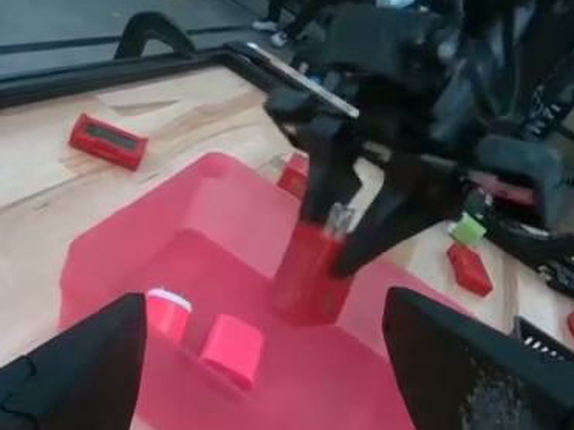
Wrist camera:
<question>Quick one: depth of the surface at (437, 119)? Answer in a sentence.</question>
<answer>I'd say 27.9 centimeters.</answer>
<question>Quick one: depth of the surface at (339, 339)? Answer in a sentence.</question>
<answer>I'd say 38.0 centimeters.</answer>
<question>Quick one: depth of the surface at (376, 297)? Answer in a sentence.</question>
<answer>I'd say 37.6 centimeters.</answer>
<question>Quick one: depth of the surface at (215, 336)? Answer in a sentence.</question>
<answer>I'd say 27.2 centimeters.</answer>
<question>Quick one: depth of the surface at (169, 2)? Answer in a sentence.</question>
<answer>I'd say 406.7 centimeters.</answer>
